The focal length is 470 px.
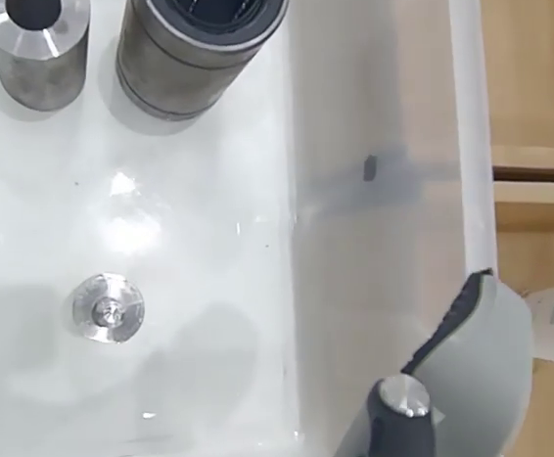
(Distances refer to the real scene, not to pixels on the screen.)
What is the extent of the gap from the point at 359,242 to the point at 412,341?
0.045 meters

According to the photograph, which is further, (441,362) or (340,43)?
(340,43)

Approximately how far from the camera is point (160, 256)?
0.681 ft

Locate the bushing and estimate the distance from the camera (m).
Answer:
[31,29], 0.154 m

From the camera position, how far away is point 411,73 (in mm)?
170

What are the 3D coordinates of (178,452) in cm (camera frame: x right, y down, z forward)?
(-4.5, 10.3, 20.3)

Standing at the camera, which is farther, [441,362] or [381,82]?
[381,82]

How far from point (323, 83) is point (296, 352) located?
4.95 inches

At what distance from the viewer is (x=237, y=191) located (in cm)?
22.5

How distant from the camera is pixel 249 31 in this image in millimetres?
156

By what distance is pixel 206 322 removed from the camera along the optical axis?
0.701 ft

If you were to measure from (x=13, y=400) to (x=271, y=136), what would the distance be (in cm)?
17.0

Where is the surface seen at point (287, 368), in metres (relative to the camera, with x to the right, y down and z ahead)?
(0.004, 0.068, 0.228)

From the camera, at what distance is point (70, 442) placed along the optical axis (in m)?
0.185

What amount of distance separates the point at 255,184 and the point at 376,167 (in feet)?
0.207

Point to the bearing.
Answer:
[200, 18]

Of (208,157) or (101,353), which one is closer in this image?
(101,353)

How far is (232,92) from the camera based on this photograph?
0.228 m

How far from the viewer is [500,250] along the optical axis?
27.8 cm

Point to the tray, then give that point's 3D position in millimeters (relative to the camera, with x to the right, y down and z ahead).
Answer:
(351,59), at (29, -68, 202)
